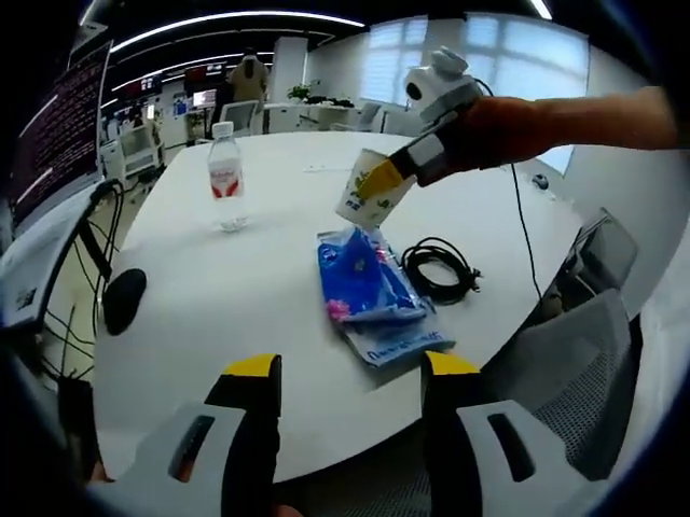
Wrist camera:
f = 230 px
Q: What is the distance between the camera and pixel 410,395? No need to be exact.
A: 184 millimeters
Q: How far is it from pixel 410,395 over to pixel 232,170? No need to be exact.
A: 354 millimeters
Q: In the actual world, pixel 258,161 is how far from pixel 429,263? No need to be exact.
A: 576 millimeters
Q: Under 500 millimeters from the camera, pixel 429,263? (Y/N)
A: Y
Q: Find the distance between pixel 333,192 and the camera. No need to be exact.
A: 486 millimeters
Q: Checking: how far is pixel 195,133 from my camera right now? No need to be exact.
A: 3414 millimeters
